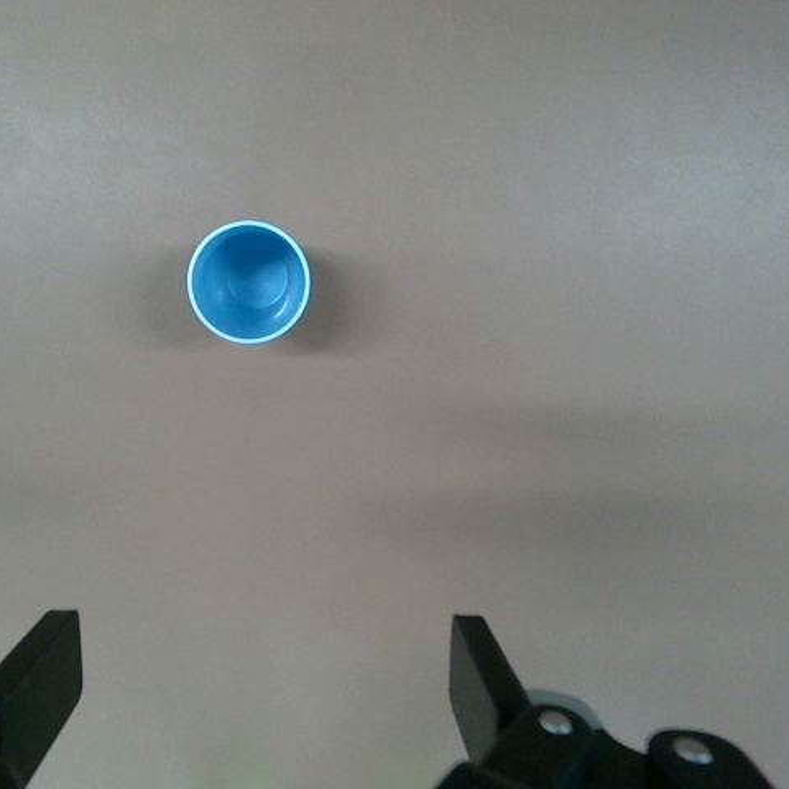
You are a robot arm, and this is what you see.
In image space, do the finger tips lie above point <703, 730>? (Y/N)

Y

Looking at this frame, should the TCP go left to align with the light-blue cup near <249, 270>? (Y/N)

Y

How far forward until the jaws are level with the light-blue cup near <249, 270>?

36.1 centimetres

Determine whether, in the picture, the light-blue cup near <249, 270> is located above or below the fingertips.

above

